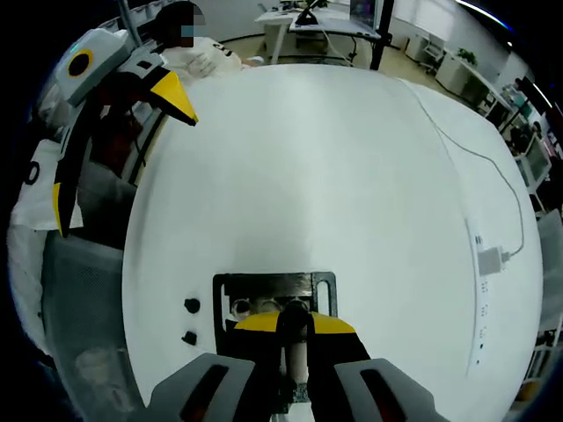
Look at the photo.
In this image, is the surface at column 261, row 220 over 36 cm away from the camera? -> no
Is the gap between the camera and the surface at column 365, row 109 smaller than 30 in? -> yes
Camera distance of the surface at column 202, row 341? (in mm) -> about 173 mm
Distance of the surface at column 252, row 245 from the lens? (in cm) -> about 20.9 cm
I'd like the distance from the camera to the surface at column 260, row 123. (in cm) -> about 27.2 cm
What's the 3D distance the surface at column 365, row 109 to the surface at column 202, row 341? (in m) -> about 0.447 m
